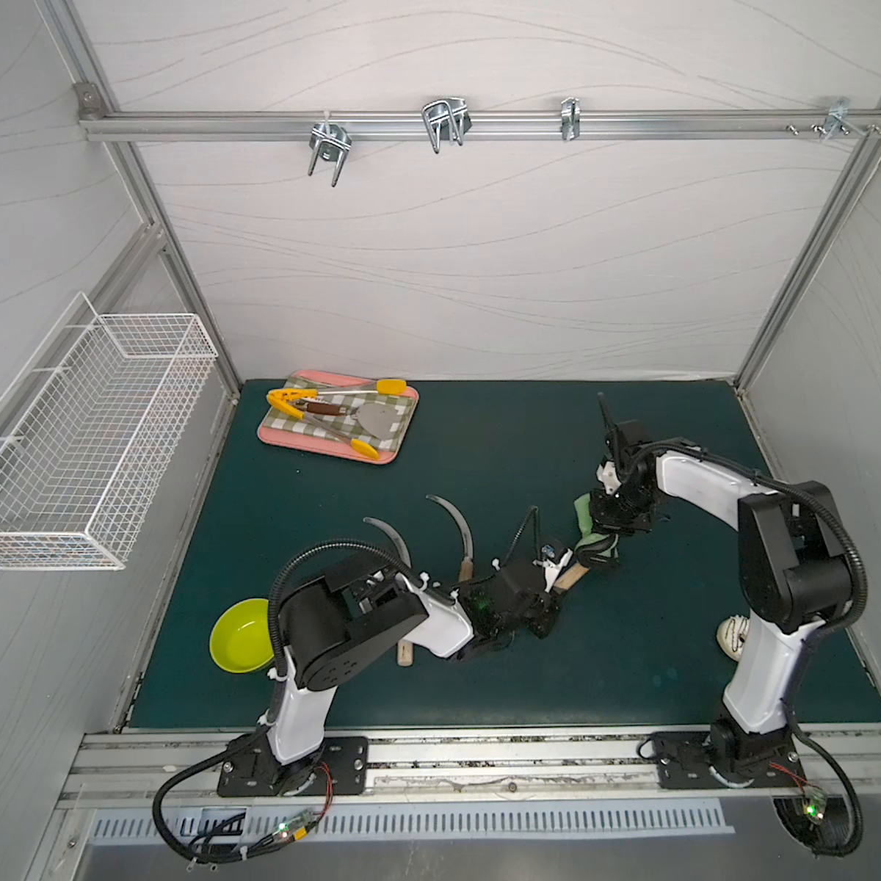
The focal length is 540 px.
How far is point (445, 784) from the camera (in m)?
0.737
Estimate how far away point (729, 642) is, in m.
0.839
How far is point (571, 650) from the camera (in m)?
0.854
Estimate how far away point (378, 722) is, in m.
0.801
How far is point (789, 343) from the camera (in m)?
1.129
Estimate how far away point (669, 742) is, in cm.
76.3
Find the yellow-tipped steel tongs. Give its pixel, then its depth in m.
(394, 387), 1.211 m
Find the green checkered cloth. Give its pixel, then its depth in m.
(327, 407), 1.171 m
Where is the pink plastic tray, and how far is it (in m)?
(363, 418), 1.145 m
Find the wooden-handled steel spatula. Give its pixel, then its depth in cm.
(379, 421), 115.2 cm
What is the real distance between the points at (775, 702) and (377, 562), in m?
0.482
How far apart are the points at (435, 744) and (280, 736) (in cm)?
26.0
